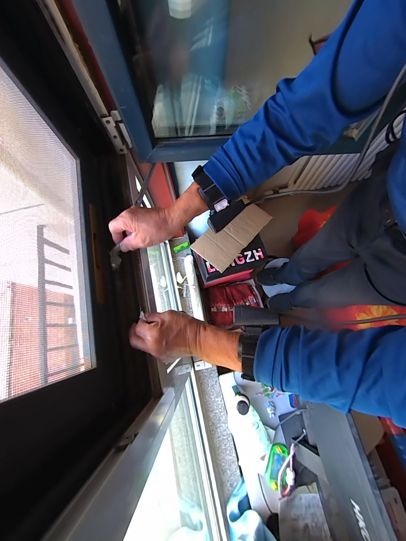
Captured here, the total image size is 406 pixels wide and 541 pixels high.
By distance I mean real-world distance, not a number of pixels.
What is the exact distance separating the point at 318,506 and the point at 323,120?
119.2cm

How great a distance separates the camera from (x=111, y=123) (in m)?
0.43

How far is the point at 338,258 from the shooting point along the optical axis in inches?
28.24

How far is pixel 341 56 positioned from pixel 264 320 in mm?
307

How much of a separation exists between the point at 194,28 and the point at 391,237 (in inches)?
29.84

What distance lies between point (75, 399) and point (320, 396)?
301mm

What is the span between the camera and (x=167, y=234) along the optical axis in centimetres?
36.1

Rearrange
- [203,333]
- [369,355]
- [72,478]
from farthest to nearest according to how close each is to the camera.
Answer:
[203,333]
[369,355]
[72,478]

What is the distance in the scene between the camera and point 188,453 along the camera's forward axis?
2.736ft

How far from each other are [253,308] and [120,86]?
39.8 centimetres

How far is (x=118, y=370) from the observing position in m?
0.34

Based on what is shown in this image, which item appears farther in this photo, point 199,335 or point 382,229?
point 382,229

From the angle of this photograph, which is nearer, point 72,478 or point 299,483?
point 72,478

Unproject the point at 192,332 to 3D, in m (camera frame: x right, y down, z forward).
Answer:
(-0.016, 0.100, 0.331)

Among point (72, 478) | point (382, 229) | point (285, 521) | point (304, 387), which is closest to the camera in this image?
point (72, 478)

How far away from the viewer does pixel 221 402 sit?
2.884 ft

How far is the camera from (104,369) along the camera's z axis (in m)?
0.32

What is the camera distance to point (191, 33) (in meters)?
0.59

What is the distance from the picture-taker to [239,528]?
2.331ft

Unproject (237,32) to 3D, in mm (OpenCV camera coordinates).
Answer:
(115, -789, 683)

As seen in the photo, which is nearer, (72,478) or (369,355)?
(72,478)

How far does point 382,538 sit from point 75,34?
107.7 cm

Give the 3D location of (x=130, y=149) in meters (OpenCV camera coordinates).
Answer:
(-0.181, -0.301, 0.517)
